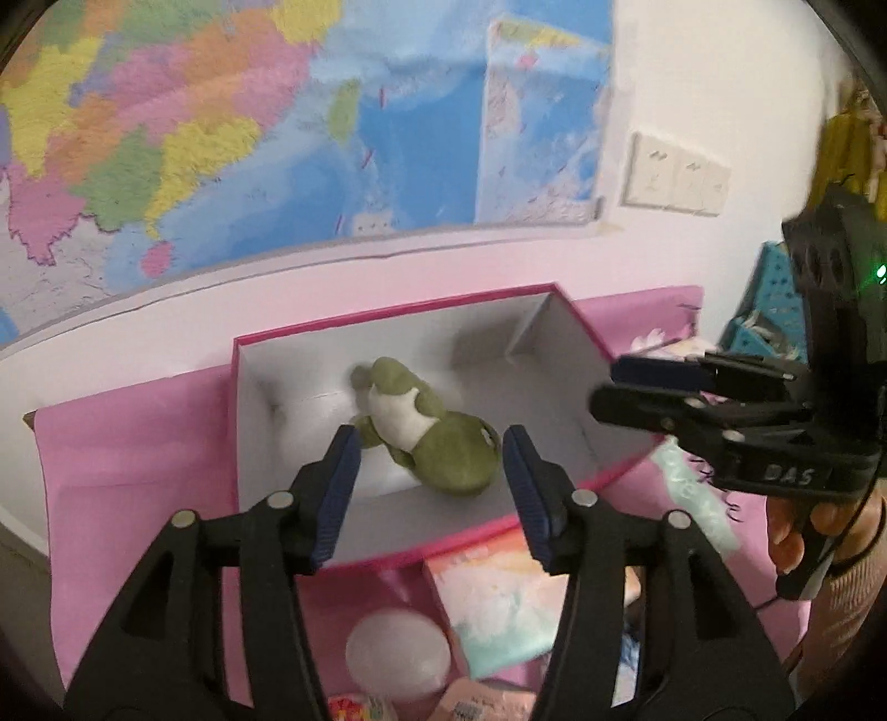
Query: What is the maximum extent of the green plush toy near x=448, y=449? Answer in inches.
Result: Around 4.3 in long.
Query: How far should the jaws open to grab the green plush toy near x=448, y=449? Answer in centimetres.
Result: The green plush toy near x=448, y=449: about 5.5 cm.
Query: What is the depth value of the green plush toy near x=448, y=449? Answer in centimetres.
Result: I'd say 22.7 cm.
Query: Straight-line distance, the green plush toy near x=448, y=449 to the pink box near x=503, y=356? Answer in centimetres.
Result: 15.0 cm or so.
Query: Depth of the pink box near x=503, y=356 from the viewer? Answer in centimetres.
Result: It's roughly 34.8 cm from the lens.
